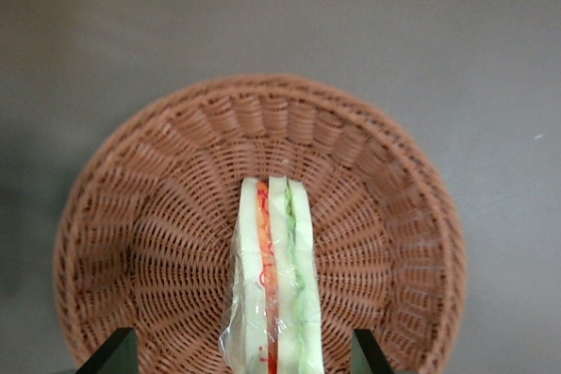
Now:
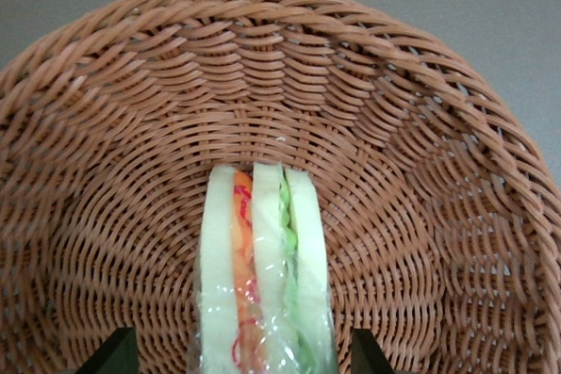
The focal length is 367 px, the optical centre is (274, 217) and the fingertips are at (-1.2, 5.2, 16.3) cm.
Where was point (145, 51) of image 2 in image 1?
[207, 111]
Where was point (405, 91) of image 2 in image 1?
[359, 135]
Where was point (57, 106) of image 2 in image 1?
[152, 142]
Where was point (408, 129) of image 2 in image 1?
[364, 156]
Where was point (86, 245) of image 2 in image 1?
[157, 229]
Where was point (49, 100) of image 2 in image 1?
[149, 139]
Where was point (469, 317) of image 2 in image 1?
[407, 278]
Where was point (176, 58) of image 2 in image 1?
[224, 114]
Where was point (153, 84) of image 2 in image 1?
[207, 128]
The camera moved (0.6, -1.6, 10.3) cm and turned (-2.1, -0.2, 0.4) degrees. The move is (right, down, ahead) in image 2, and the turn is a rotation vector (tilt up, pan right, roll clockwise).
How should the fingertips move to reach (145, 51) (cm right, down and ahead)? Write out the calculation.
In image 1: (207, 111)
Lens distortion: small
With the camera's turn undone = (207, 111) rotated by (2.1, 0.2, -0.4) degrees = (207, 97)
Parallax in x = 207 − 145 = 62 px
Pixels from centre = 207 − 274 = -67 px
Depth = (focal length × move right − pixels from centre × move ahead) / parallax = (367 × 0.6 − (-67) × 10.3) / 62 = (220.2 − (-690.1)) / 62 = 910.3 / 62 = 14.7 cm
Right of the camera = (x − centre x) × depth / focal length = (145 − 274) × 14.7 / 367 = -5.2 cm
Down from the camera = (y − centre y) × depth / focal length = (51 − 217) × 14.7 / 367 = -6.6 cm
From the fingertips = (right, down, depth) − fingertips = (-5.2, -6.6, 14.7) − (-1.2, 5.2, 16.3) = (-4.0, -11.8, -1.6) cm
Between the fingers? no
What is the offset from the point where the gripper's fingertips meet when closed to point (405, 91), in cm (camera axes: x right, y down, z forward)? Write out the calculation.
In image 1: (359, 135)
Lens distortion: small
With the camera's turn undone = (359, 135) rotated by (2.1, 0.2, -0.4) degrees = (360, 120)
Parallax in x = 360 − 405 = -45 px
Pixels from centre = 360 − 274 = 86 px
Depth = (focal length × move right − pixels from centre × move ahead) / parallax = (367 × 0.6 − 86 × 10.3) / (-45) = (220.2 − 885.8) / (-45) = -665.6 / (-45) = 14.8 cm
Right of the camera = (x − centre x) × depth / focal length = (405 − 274) × 14.8 / 367 = 5.3 cm
Down from the camera = (y − centre y) × depth / focal length = (91 − 217) × 14.8 / 367 = -5.1 cm
From the fingertips = (right, down, depth) − fingertips = (5.3, -5.1, 14.8) − (-1.2, 5.2, 16.3) = (6.5, -10.3, -1.5) cm
Between the fingers? no
